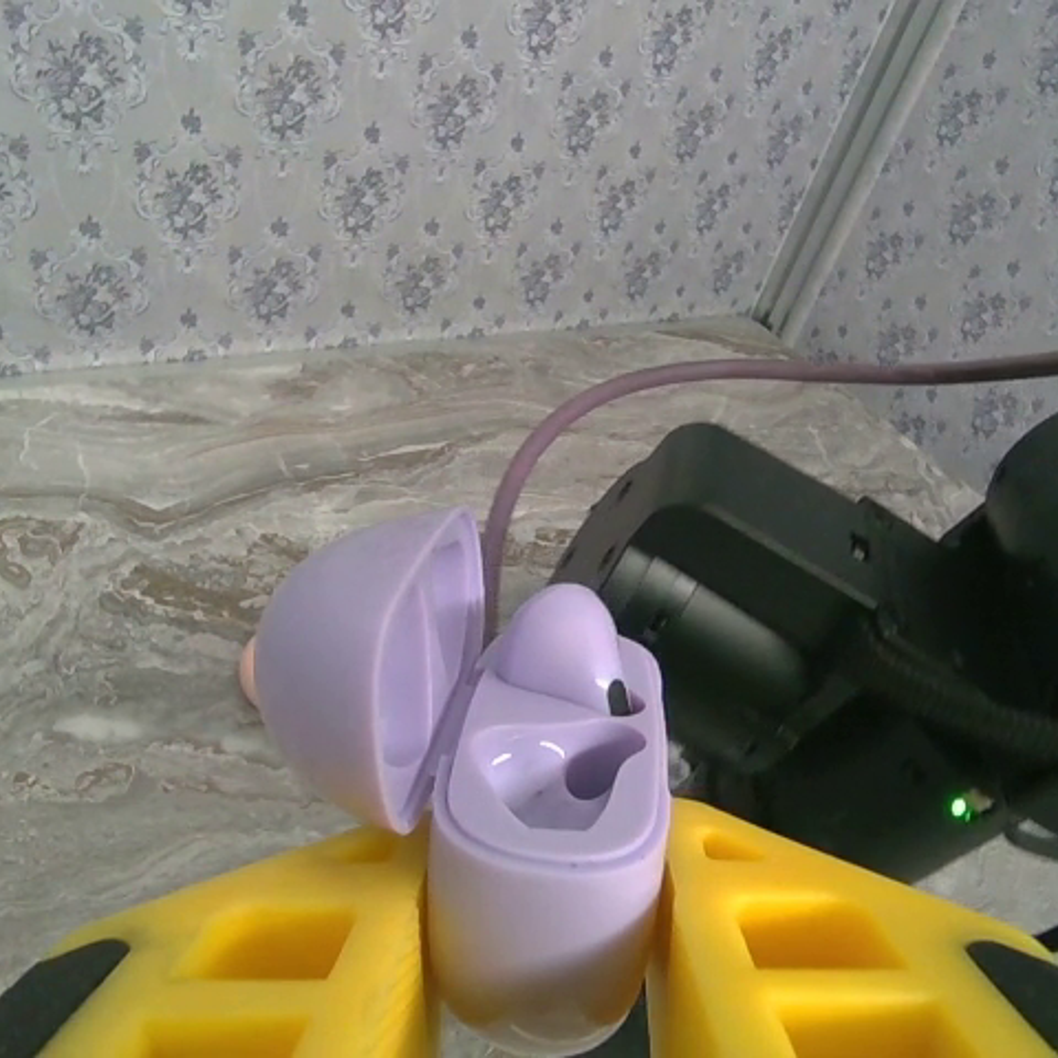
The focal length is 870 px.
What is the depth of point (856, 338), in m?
0.87
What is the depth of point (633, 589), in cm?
18.7
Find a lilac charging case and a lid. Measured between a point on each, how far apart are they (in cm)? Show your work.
Lilac charging case: pixel (543, 871), depth ≈ 6.7 cm
Lid: pixel (378, 662), depth ≈ 6.8 cm
Offset across the image ≈ 2.1 cm
Depth offset = 6.8 - 6.7 = 0.1 cm
Total distance = sqrt(offset across the image^2 + depth offset^2) = sqrt(2.1^2 + 0.1^2) = 2.1 cm
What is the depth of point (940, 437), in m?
0.82
